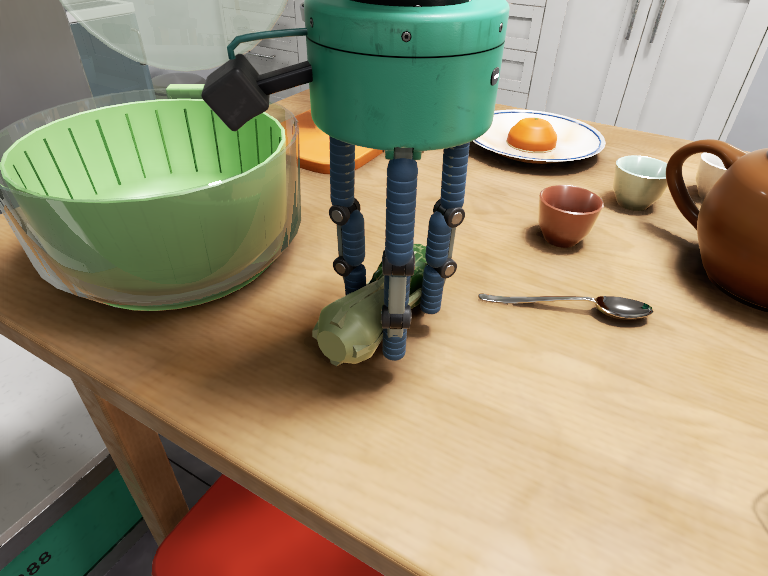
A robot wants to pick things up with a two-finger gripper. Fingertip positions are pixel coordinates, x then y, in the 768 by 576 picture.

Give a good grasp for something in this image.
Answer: [[523, 217], [606, 235]]

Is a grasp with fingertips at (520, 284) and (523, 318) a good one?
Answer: No

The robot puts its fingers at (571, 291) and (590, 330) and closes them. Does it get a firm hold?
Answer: Yes

